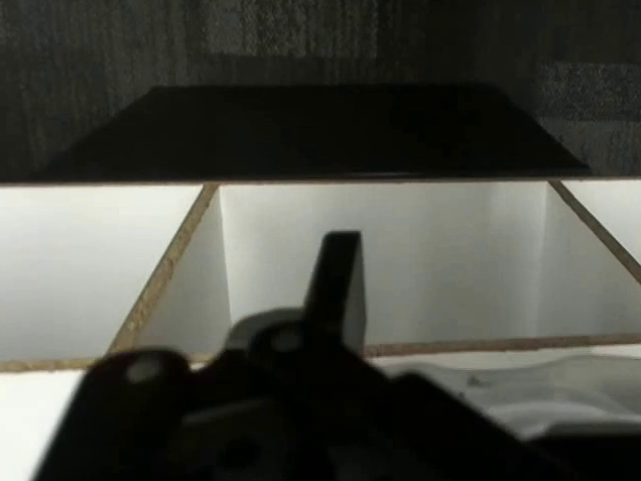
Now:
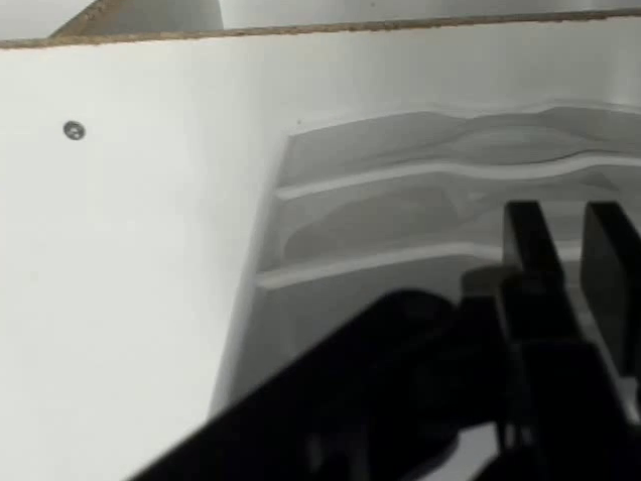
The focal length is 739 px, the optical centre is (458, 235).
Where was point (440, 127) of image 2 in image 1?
hidden
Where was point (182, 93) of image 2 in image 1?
hidden
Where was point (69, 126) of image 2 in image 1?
hidden
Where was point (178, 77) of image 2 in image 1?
hidden
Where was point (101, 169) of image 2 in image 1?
hidden
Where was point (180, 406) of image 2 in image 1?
out of view
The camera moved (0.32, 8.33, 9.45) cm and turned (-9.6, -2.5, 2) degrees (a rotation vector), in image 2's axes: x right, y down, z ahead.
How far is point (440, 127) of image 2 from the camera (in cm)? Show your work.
In image 1: hidden, so can't triangulate
Estimated depth ≈ 29.1 cm
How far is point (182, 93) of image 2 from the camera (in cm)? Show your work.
In image 1: hidden, so can't triangulate
Estimated depth ≈ 29.6 cm
